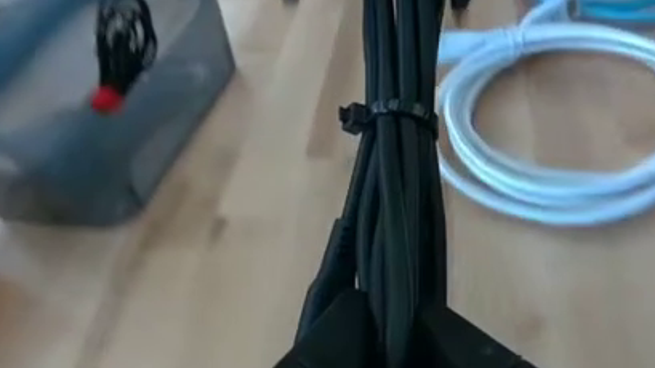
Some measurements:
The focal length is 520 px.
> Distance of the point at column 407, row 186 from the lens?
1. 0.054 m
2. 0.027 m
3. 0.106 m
3
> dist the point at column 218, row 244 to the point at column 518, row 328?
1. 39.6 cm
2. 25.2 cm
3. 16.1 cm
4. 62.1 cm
3
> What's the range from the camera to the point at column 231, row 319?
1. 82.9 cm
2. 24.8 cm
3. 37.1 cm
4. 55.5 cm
2
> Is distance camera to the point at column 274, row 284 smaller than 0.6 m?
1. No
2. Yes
2
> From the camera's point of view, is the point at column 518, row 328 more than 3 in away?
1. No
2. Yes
2
